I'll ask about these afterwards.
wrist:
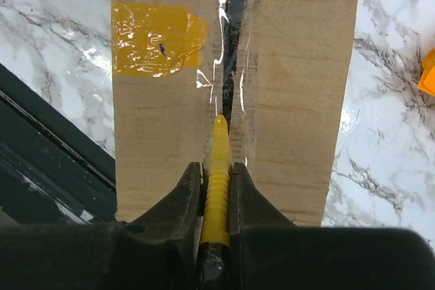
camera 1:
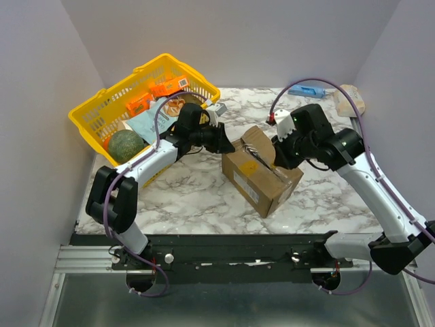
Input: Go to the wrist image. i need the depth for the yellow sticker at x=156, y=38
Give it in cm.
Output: 20.2 cm
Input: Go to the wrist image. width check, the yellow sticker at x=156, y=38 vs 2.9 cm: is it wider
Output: Yes
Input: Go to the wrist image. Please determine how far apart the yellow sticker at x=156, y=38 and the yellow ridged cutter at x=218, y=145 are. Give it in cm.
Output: 9.9 cm
